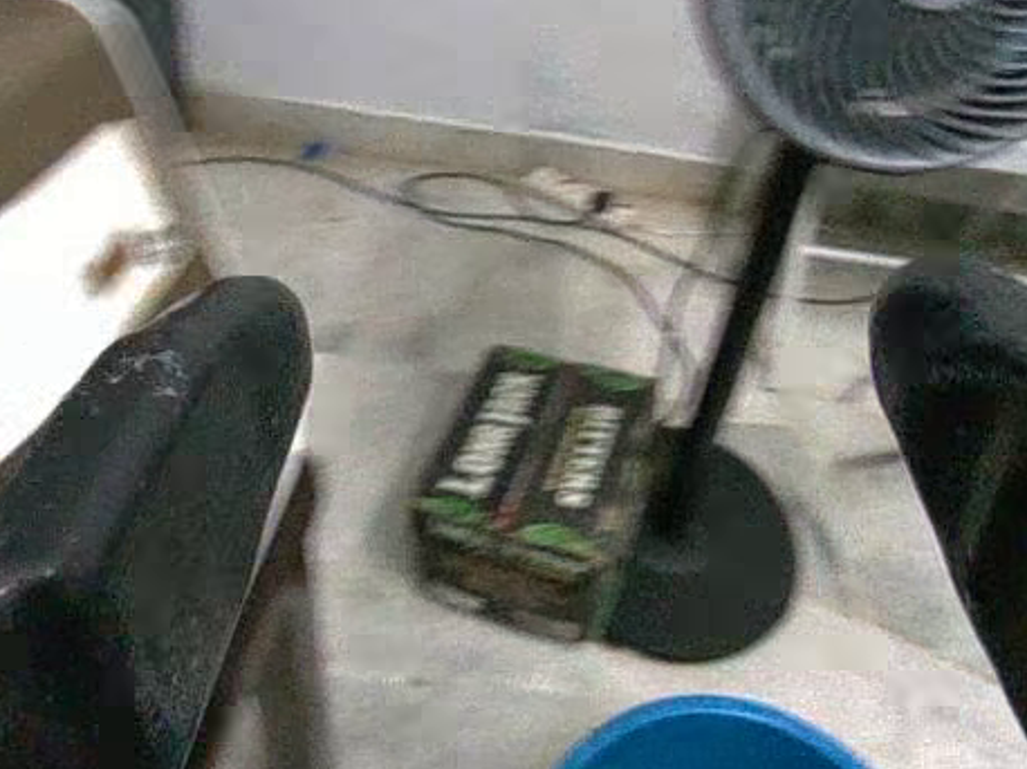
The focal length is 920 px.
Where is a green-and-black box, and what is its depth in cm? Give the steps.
Pixel: (532, 498)
Edges: (493, 616), (575, 365)
Apparent size = √((575 − 493)² + (616 − 365)²) = 264 px
Physical size ≈ 25.5 cm
Distance = focal length × physical size ÷ apparent size = 920 × 25.5 ÷ 264 = 88.9 cm
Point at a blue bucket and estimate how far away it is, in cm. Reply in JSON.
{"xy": [642, 756], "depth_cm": 60.8}
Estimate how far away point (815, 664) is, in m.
0.881
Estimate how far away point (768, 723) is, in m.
0.592
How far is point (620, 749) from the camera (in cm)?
58.6
